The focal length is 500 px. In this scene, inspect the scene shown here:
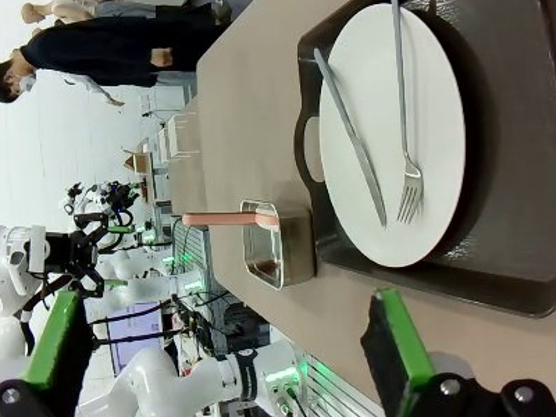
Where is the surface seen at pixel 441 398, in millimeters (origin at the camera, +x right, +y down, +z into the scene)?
(34, 39, 95)

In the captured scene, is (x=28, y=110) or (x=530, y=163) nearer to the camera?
(x=530, y=163)

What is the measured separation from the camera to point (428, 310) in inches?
19.08

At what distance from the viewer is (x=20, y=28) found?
356.4cm

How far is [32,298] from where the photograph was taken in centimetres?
85.1

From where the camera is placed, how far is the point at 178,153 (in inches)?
99.49

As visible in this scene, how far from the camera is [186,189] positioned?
8.229 feet

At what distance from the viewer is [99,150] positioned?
12.844ft

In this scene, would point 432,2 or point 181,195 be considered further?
point 181,195

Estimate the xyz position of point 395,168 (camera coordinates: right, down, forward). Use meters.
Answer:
(0.117, -0.038, 0.491)

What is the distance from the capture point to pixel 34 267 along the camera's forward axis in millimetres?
778

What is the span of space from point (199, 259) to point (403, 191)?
1962 mm

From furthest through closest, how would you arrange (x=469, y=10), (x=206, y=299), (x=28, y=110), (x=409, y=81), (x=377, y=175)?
(x=28, y=110) > (x=206, y=299) > (x=377, y=175) > (x=409, y=81) > (x=469, y=10)

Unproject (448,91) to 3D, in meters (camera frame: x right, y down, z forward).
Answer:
(0.141, -0.094, 0.392)

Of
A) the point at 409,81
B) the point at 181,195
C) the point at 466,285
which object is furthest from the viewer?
the point at 181,195

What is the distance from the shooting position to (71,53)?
89.65 inches

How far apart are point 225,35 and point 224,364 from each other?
76.1 centimetres

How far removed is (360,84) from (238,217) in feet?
0.98

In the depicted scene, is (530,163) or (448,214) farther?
(448,214)

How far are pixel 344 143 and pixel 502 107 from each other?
23.5 cm

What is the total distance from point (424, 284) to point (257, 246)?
1.463 feet

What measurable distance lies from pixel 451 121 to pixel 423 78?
2.11 inches

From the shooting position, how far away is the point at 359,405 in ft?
3.12
